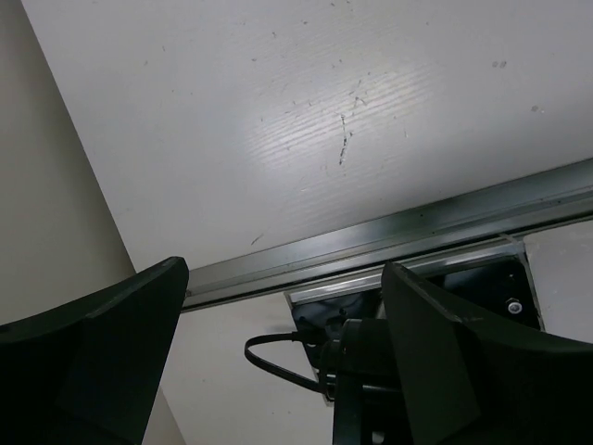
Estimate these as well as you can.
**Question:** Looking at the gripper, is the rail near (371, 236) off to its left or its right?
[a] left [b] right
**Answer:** b

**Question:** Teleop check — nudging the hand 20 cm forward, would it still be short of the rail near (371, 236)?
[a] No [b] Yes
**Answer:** a

